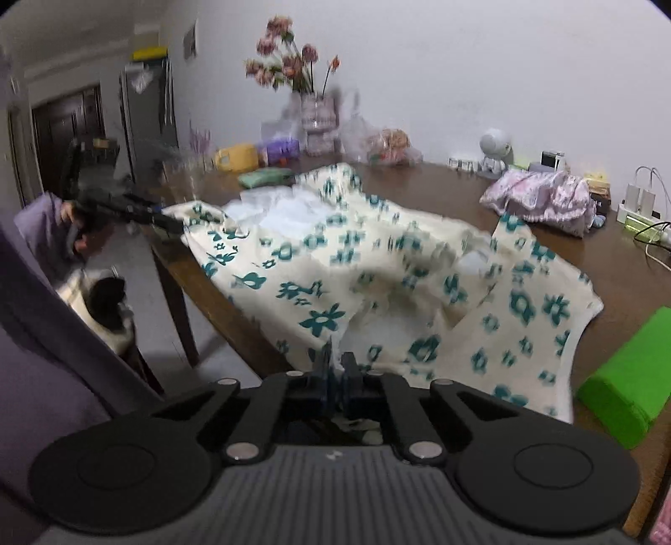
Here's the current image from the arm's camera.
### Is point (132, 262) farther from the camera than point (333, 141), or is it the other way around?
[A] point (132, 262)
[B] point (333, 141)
A

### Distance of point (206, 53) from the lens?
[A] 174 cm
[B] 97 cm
A

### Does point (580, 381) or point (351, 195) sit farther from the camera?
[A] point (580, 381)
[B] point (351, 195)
B

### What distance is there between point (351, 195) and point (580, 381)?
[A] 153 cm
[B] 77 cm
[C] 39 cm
C

